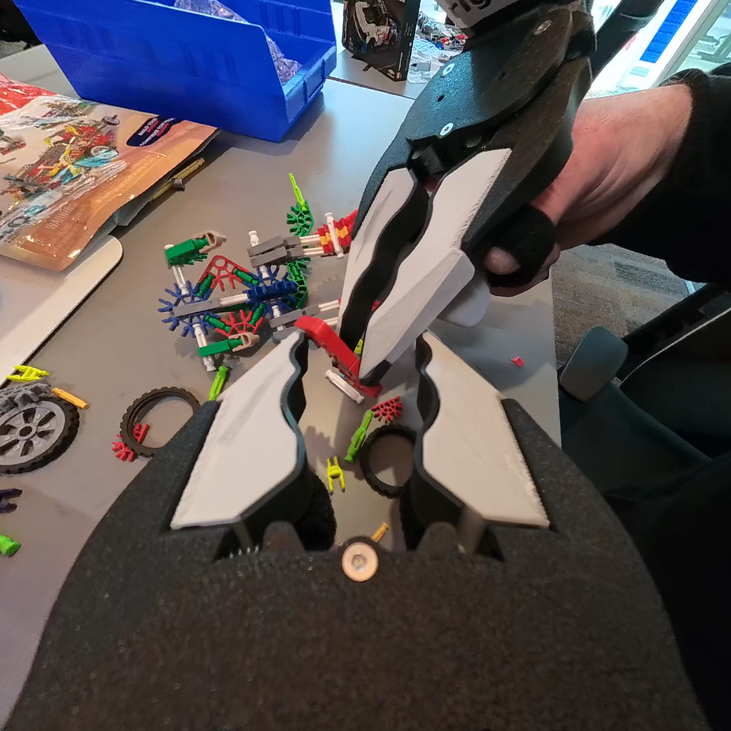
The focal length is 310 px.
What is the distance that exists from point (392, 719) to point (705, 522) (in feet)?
0.754

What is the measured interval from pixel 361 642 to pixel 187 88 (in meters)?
0.508

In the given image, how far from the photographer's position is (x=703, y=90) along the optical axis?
14.7 cm

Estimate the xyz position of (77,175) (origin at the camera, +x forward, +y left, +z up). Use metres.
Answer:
(0.291, 0.274, 0.180)

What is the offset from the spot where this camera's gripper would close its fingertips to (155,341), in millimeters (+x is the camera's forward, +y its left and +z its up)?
(73, 154, 2)

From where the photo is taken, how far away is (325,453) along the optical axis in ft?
0.643

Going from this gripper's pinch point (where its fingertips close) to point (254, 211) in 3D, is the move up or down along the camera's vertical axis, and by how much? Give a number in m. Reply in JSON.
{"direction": "up", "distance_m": 0.140}

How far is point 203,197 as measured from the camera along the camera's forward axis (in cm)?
31.3

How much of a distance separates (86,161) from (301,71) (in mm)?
260

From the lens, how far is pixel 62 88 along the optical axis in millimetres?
398

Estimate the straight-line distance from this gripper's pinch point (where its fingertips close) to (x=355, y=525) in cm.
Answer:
11.1

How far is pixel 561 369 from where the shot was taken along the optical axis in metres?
0.698

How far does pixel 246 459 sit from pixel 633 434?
940 mm

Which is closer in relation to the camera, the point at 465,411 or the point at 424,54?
the point at 465,411

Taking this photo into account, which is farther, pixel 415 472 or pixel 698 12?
pixel 698 12

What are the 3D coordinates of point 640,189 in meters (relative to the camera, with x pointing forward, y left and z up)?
(0.162, -0.146, 0.093)

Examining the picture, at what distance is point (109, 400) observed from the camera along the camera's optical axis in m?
0.199

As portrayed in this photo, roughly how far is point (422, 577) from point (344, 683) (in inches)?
0.67

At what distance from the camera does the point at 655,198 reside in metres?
0.167

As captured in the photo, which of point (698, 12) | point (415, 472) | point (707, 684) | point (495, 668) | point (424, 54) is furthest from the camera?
point (698, 12)

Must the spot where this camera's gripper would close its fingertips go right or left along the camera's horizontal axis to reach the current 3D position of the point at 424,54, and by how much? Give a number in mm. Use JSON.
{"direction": "right", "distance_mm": 274}

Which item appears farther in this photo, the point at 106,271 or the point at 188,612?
the point at 106,271

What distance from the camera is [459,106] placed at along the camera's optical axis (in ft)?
0.431

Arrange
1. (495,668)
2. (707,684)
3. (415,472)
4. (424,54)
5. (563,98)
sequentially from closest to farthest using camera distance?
(495,668) < (415,472) < (563,98) < (707,684) < (424,54)

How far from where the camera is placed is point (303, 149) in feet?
1.249

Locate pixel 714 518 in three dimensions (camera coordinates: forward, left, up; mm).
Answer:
(166, -189, -83)

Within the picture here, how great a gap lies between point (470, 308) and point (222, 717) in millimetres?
148
